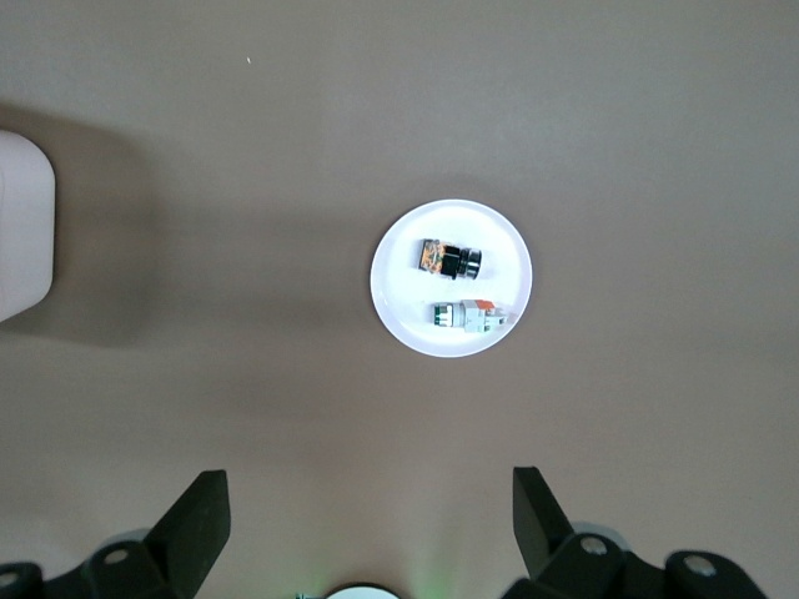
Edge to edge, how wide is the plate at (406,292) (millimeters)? 184
